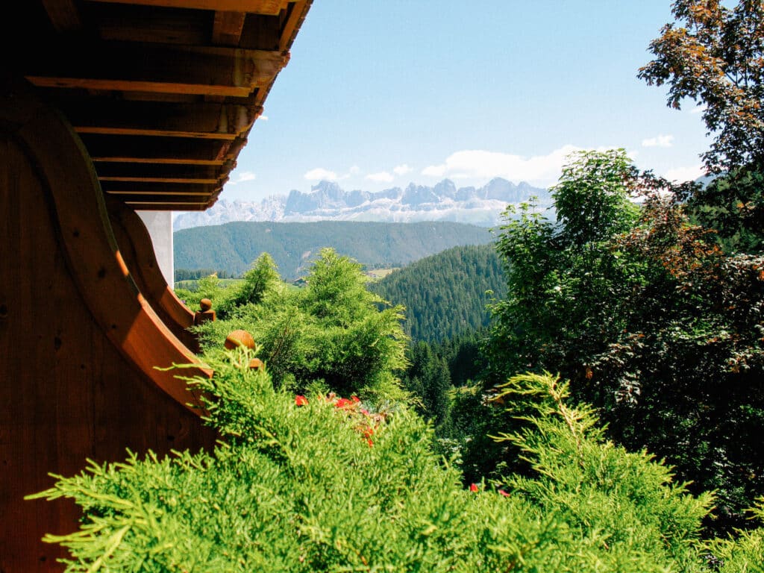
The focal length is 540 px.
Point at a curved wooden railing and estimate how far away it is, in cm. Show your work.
Position in the image: (99, 248)
Opposite edges: (22, 90), (195, 411)
Apparent size = √((195 − 22)² + (411 − 90)²) = 365 px
True size ≈ 170.0 cm
Distance = focal length × true size ÷ apparent size = 540 × 170.0 ÷ 365 = 251.5 cm
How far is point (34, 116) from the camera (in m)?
2.512
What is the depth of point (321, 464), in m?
2.324
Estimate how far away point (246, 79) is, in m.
2.765
